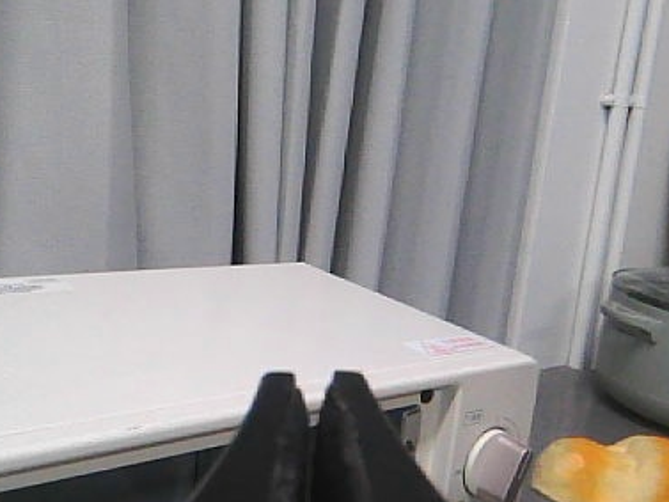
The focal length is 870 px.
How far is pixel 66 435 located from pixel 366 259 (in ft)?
1.855

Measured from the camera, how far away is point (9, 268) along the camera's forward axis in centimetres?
67.6

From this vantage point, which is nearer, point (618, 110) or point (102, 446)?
point (102, 446)

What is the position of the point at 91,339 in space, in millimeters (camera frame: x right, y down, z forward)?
(-113, 41, 408)

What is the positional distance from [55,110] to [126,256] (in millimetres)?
141

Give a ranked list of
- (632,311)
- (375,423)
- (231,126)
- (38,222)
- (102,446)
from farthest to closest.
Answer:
(632,311)
(231,126)
(38,222)
(102,446)
(375,423)

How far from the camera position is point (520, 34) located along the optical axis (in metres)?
0.926

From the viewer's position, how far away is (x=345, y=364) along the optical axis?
0.412 meters

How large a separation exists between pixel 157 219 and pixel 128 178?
58 millimetres

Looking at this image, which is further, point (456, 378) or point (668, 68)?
point (668, 68)

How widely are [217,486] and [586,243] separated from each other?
102.2 centimetres

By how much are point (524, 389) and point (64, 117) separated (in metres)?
0.414

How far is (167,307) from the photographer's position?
0.475m

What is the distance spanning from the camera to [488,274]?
970 mm

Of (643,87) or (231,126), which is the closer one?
(231,126)

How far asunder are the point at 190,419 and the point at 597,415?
2.186ft

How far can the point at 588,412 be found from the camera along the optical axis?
0.919 meters

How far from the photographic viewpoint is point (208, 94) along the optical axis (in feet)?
2.525

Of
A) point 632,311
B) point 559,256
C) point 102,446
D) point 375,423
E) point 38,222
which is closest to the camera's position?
point 375,423

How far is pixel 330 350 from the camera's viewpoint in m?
0.431

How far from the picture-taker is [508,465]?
0.437 metres

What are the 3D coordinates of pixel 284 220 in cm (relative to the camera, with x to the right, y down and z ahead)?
(-4.6, -2.8, 80.8)

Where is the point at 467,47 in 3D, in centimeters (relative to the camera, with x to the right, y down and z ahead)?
(13.3, -20.4, 86.4)
